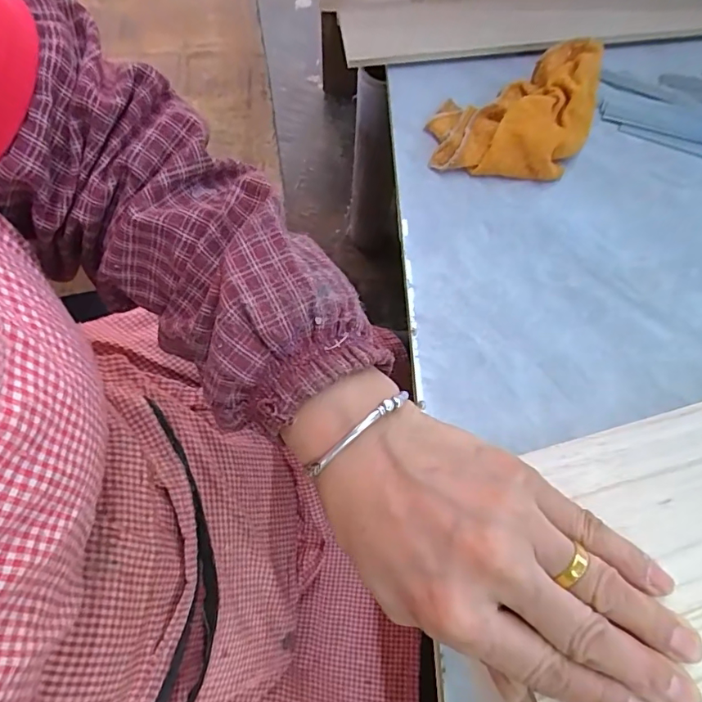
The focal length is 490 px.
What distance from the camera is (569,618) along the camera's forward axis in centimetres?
16.7

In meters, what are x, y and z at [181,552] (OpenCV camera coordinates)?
(-0.105, 0.124, 0.300)

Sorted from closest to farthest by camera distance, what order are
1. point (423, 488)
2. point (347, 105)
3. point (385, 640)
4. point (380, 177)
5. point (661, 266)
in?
point (423, 488) → point (661, 266) → point (385, 640) → point (380, 177) → point (347, 105)

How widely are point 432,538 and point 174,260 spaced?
0.516 feet

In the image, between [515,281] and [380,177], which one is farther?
[380,177]

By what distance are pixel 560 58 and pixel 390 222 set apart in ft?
2.142

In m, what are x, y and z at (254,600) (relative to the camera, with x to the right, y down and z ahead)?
(-0.071, 0.185, 0.361)

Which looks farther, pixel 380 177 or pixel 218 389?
pixel 380 177

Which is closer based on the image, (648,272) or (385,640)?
(648,272)

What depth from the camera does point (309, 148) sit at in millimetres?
1340

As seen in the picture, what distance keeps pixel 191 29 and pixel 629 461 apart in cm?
100.0

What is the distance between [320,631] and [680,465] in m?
0.335

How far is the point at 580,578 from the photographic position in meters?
0.173

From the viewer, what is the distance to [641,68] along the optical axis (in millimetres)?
474

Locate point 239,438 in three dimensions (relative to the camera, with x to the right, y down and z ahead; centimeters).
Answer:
(-8.9, 7.0, 38.9)

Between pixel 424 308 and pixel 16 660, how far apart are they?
300mm

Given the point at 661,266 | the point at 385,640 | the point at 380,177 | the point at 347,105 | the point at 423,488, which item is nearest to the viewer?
the point at 423,488

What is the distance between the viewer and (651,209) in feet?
1.334

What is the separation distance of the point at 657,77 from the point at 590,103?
127mm

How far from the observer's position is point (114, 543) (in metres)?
0.258

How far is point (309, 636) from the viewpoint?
41.9cm

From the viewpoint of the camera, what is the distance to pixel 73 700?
0.229 m

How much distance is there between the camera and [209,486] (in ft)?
1.165
